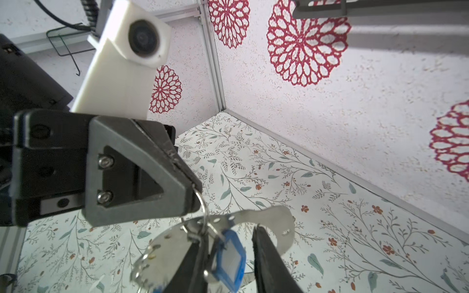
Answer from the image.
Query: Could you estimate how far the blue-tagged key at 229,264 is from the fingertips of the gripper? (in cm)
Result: 1.3 centimeters
